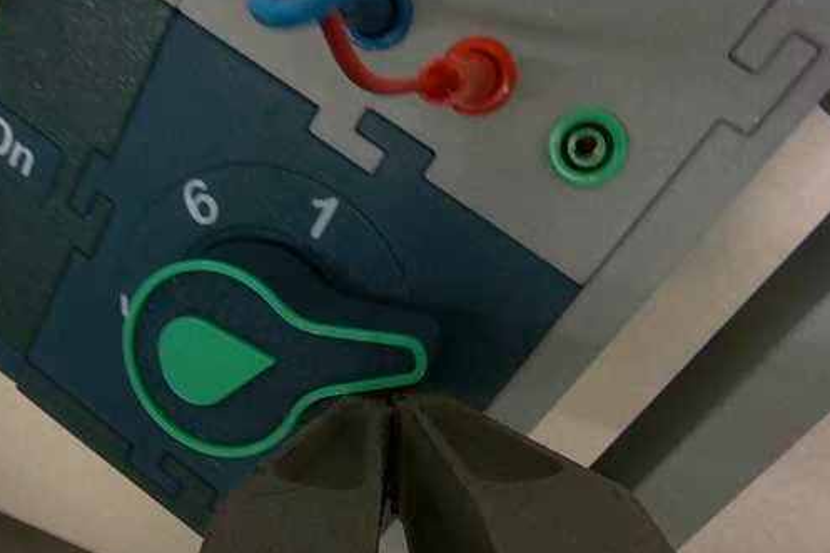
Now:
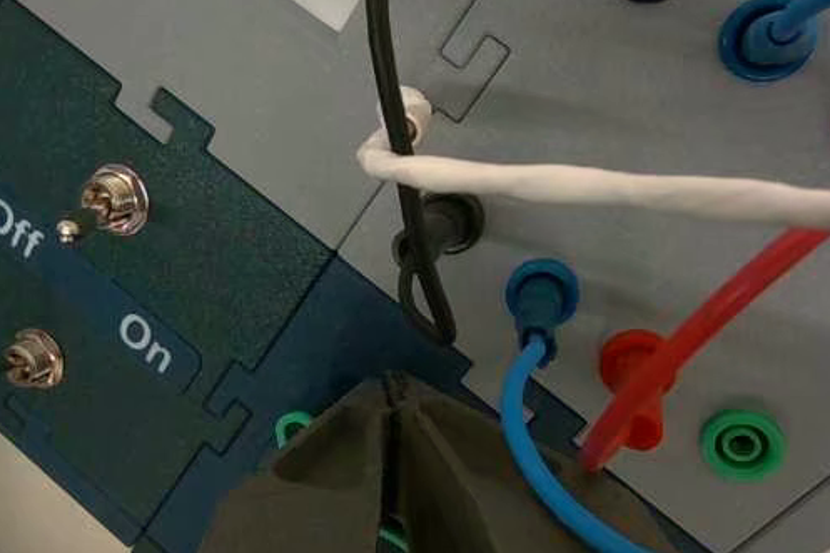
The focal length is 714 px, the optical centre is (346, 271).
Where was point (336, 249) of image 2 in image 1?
[177, 4]
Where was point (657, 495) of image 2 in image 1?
[512, 223]
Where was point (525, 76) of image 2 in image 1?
out of view
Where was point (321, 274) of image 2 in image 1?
[166, 35]
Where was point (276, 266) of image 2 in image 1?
[122, 34]
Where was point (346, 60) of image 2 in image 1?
out of view
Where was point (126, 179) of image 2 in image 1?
out of view
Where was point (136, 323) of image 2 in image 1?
out of view
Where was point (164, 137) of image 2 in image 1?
out of view
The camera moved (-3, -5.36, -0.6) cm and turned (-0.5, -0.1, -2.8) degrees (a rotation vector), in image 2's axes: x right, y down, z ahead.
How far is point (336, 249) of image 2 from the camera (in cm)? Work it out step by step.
Match in image 1: (177, 4)
Lens distortion: small
With the camera's turn undone = (177, 4) rotated by (0.5, 0.1, 2.8) degrees = (191, -11)
Shift in y = -11 - 249 = -260 px
Pixels from centre = -11 - 271 = -282 px
Depth = (focal length · move down - pixels from centre · move ahead) / shift = (714 · (-5.36) - (-282) · (-0.6)) / (-260) = (-3827.04 - 169.2) / (-260) = -3996.24 / (-260) = 15.4 cm
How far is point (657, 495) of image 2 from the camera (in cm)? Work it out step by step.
Match in image 1: (512, 223)
Lens distortion: small
With the camera's turn undone = (512, 223) rotated by (0.5, 0.1, 2.8) degrees = (516, 225)
Shift in y = 225 - 495 = -270 px
Pixels from centre = 225 - 271 = -46 px
Depth = (focal length · move down - pixels from centre · move ahead) / shift = (714 · (-5.36) - (-46) · (-0.6)) / (-270) = (-3827.04 - 27.6) / (-270) = -3854.64 / (-270) = 14.3 cm
